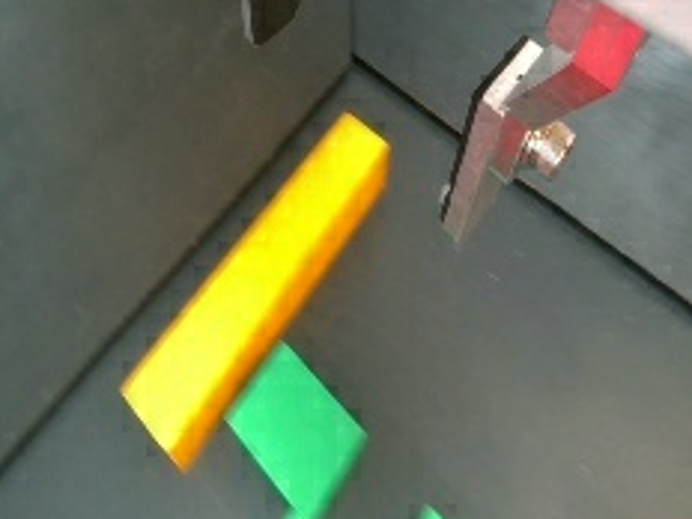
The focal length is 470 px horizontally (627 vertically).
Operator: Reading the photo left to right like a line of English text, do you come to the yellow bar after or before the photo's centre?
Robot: Before
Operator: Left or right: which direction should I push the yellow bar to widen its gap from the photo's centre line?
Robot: Left
